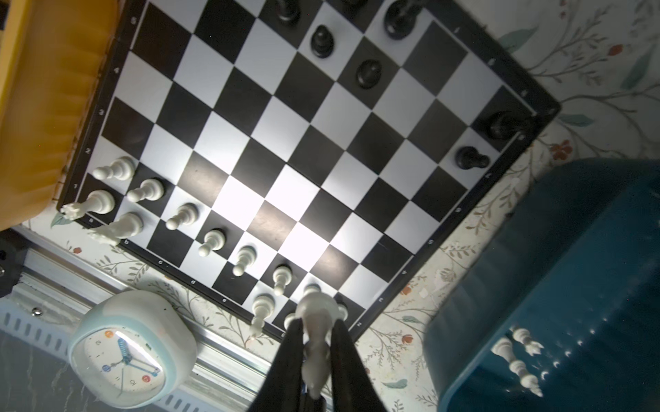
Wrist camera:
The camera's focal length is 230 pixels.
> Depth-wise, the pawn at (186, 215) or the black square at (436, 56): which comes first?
The black square
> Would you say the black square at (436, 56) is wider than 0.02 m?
Yes
